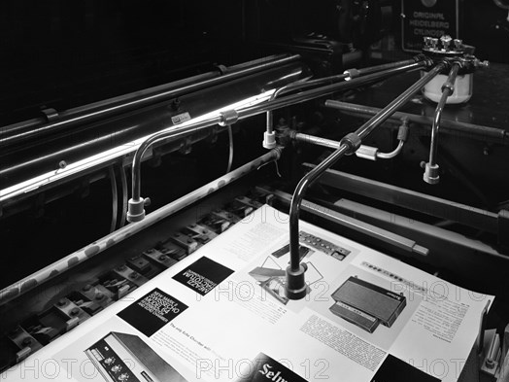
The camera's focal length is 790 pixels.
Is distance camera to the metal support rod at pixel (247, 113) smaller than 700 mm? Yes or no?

No

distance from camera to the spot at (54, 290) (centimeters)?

About 180.9 cm

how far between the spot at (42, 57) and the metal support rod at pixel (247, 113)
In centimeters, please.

About 69.3 cm

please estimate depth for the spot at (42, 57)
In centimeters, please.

About 194.7 cm

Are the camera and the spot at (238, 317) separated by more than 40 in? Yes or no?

Yes

